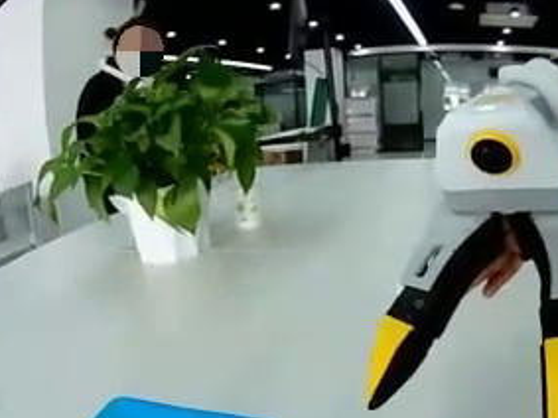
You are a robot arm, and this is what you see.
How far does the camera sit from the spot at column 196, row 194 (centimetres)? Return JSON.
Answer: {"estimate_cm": 60.0}
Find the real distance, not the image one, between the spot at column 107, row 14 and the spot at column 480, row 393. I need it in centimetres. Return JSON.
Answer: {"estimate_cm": 383.0}
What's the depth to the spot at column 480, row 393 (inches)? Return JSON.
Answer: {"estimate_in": 10.2}
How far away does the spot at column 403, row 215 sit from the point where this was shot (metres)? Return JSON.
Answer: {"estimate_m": 0.788}
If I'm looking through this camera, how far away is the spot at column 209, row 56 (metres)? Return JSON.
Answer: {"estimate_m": 0.651}
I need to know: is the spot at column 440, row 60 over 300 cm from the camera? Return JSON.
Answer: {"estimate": true}
